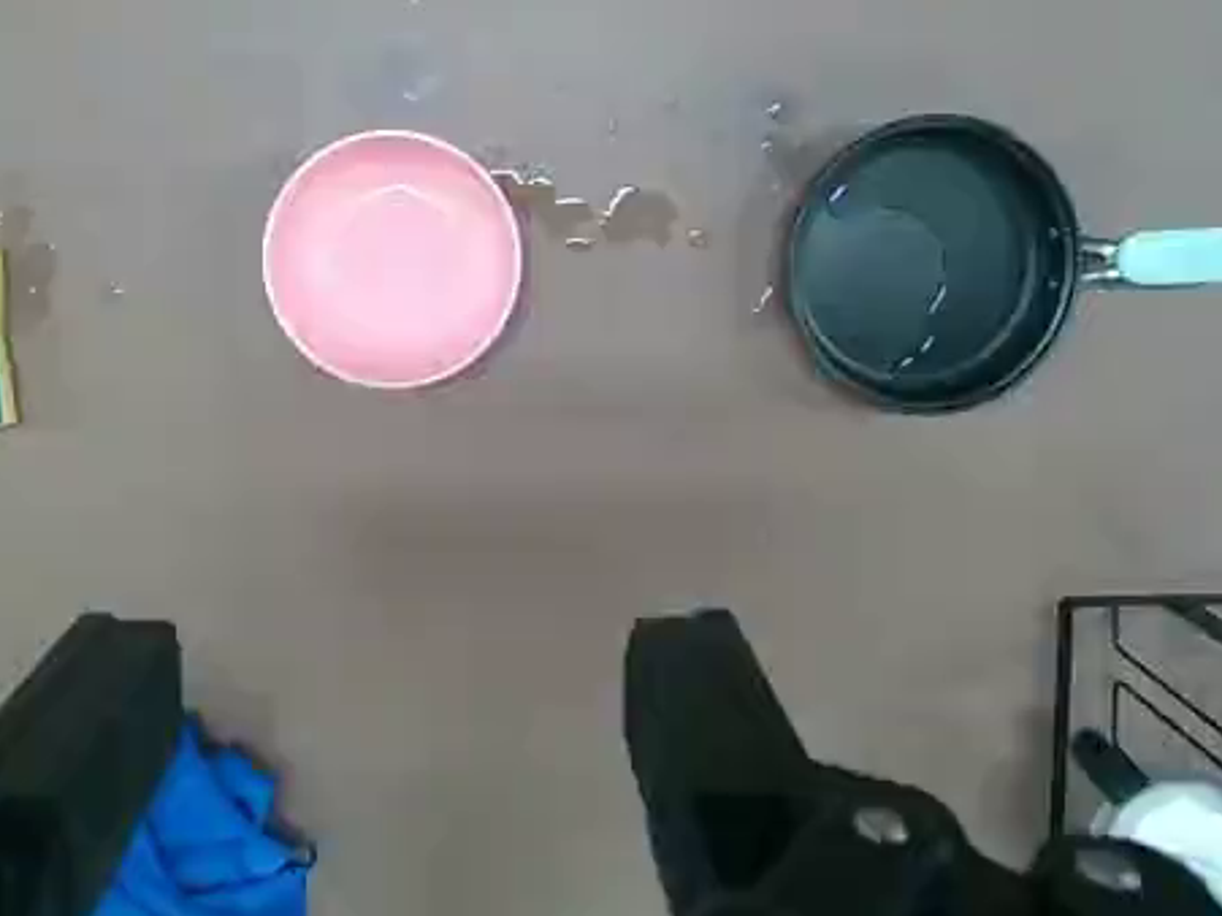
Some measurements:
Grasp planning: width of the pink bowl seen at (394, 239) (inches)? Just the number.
5.4
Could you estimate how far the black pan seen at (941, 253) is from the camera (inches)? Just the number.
23.4
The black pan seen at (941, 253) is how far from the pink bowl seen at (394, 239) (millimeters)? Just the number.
310
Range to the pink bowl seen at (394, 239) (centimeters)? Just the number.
58.9
